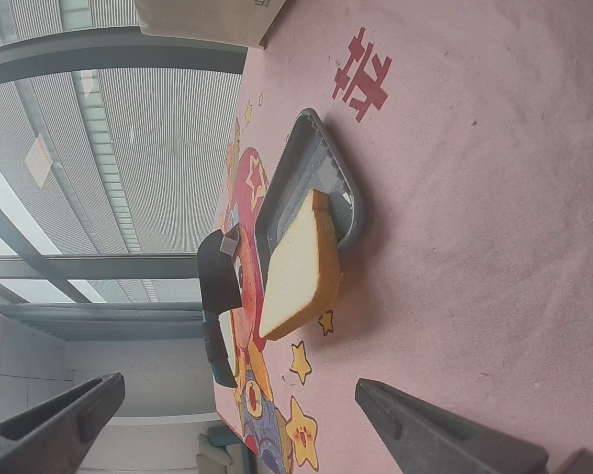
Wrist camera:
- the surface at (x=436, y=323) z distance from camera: 3.6 inches.
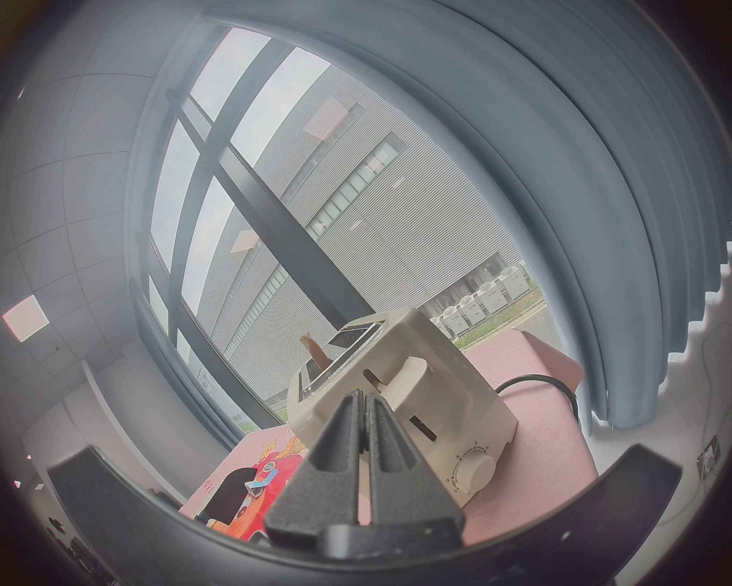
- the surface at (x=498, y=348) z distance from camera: 9.6 inches.
